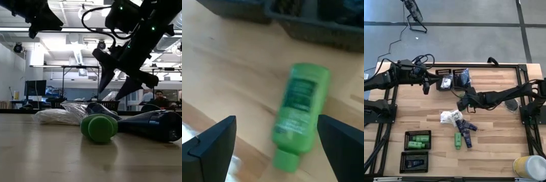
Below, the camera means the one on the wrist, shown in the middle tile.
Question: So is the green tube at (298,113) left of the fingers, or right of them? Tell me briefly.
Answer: To bring the tool in line with the green tube at (298,113), nudge it right.

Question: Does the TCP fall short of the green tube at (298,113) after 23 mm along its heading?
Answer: yes

